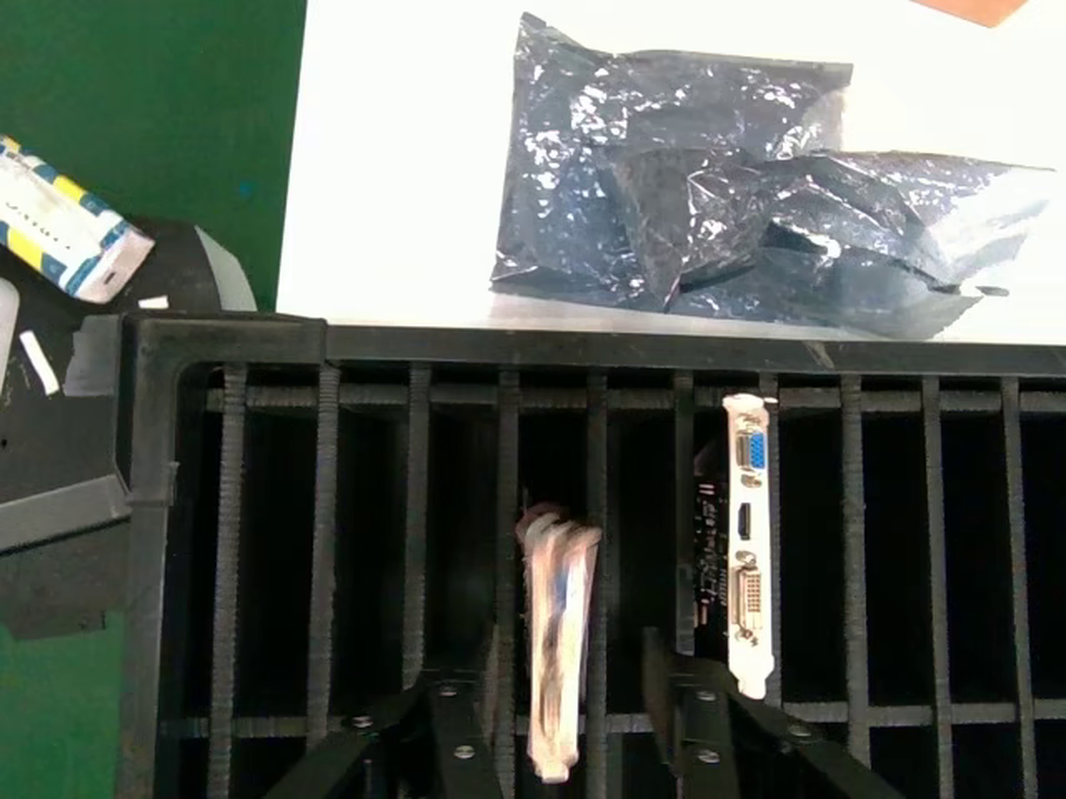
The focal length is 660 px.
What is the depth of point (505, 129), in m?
0.424
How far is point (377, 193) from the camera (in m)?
0.413
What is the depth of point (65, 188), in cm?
77.9
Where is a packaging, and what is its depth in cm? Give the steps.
Location: (60, 228)
Opposite edges: (25, 261), (79, 189)
Apparent span = √((79 − 25)² + (261 − 189)²) = 90 px
Actual span ≈ 10.6 cm
Depth = focal length × actual span ÷ apparent span = 660 × 10.6 ÷ 90 = 77.7 cm
